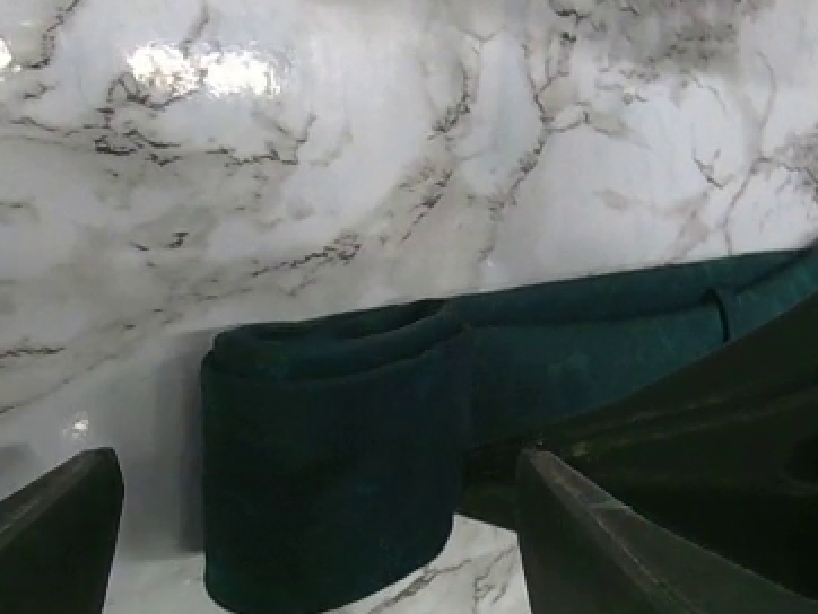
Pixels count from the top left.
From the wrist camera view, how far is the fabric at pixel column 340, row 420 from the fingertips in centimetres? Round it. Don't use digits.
Two centimetres
